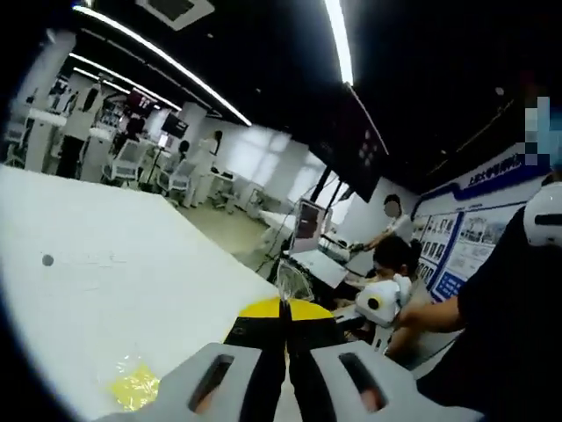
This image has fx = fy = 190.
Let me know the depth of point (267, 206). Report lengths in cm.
481.9 cm

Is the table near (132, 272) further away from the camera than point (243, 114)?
no

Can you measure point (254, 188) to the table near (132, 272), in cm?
466.3 cm

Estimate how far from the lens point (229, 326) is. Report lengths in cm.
37.0 cm

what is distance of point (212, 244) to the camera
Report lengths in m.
0.755 m

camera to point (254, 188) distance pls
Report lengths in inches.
193.5 in

